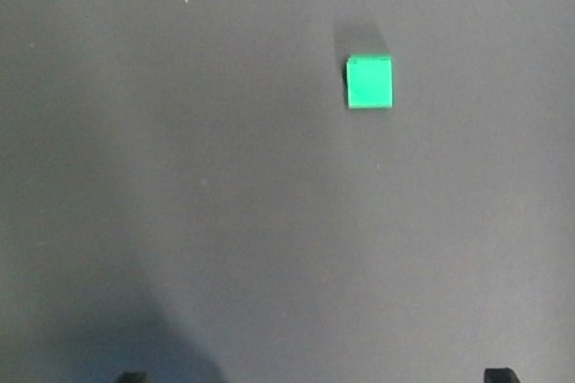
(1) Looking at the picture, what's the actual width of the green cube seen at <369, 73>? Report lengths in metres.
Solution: About 0.04 metres.
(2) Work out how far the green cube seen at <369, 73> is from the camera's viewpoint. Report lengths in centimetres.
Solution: About 47 centimetres.
